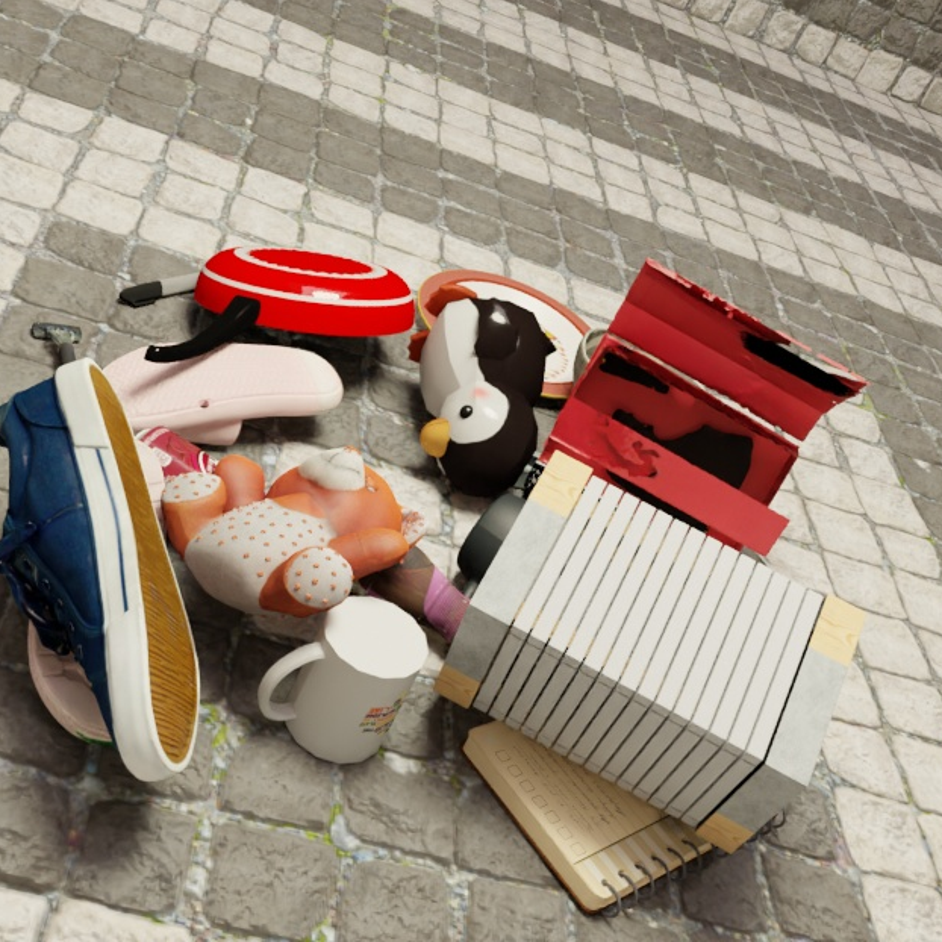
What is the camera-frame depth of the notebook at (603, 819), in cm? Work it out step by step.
Opposite edges: (471, 730), (699, 858)
True size across the line of sight ≈ 19.7 cm
Size in the image = sqrt((699 - 471)^2 + (858 - 730)^2) = 261 px
Focal length ≈ 1390 px
Distance from the camera = focal length * true size / size in the image = 1390 * 19.7 / 261 = 104.9 cm
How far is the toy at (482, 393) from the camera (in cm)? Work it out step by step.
Opposite edges: (485, 297), (486, 499)
True size across the line of sight ≈ 18.6 cm
Size in the image = sqrt((486 - 485)^2 + (499 - 297)^2) = 202 px
Distance from the camera = focal length * true size / size in the image = 1390 * 18.6 / 202 = 128.0 cm
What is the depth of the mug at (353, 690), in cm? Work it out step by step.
Opposite edges: (406, 611), (296, 743)
True size across the line of sight ≈ 11.8 cm
Size in the image = sqrt((406 - 296)^2 + (743 - 611)^2) = 172 px
Distance from the camera = focal length * true size / size in the image = 1390 * 11.8 / 172 = 95.4 cm
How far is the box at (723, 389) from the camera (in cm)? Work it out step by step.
Opposite edges: (567, 400), (786, 522)
True size across the line of sight ≈ 22.3 cm
Size in the image = sqrt((786 - 567)^2 + (522 - 400)^2) = 251 px
Distance from the camera = focal length * true size / size in the image = 1390 * 22.3 / 251 = 123.5 cm
